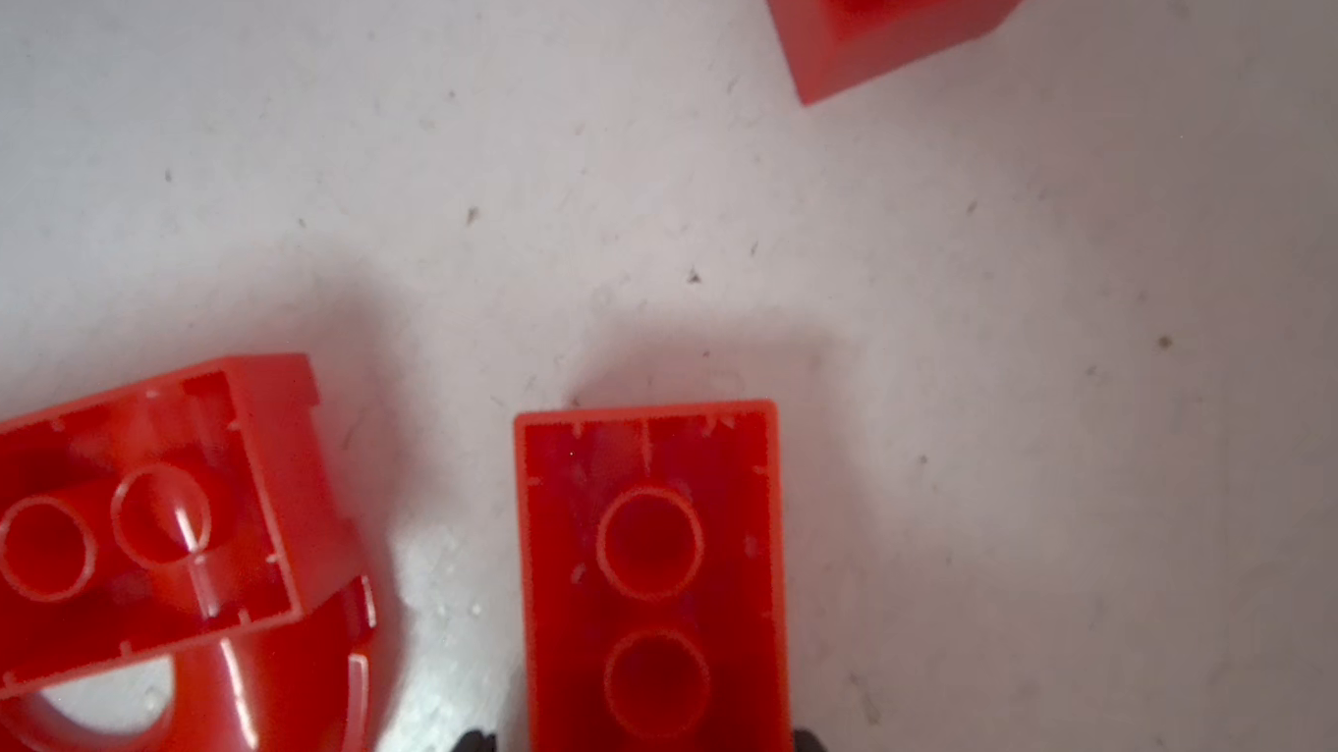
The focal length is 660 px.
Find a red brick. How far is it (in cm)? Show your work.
Location: (652, 581)
Edges: (529, 698), (786, 686)
Apparent span = √((786 - 529)² + (698 - 686)²) = 257 px
Physical span ≈ 3.2 cm
Depth = focal length · physical span / apparent span = 660 · 3.2 / 257 = 8.2 cm
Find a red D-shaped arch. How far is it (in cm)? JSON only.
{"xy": [58, 724], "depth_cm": 10.8}
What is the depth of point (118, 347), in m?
0.11
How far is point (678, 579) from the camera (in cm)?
8.0
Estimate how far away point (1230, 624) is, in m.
0.10
